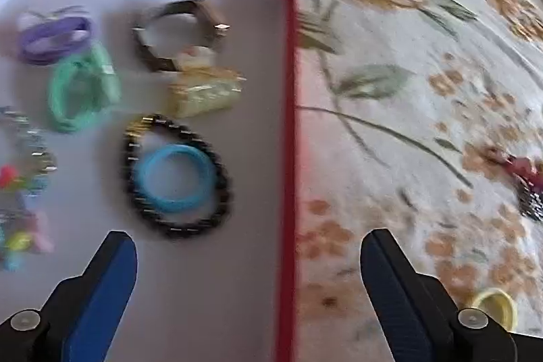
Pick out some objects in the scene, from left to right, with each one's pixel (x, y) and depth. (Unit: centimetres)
1. purple hair tie: [46, 42], 23.1 cm
2. green hair tie: [84, 84], 21.7 cm
3. black beaded bracelet: [141, 125], 22.1 cm
4. blue ring band: [204, 166], 21.8 cm
5. yellow hair tie: [497, 303], 19.5 cm

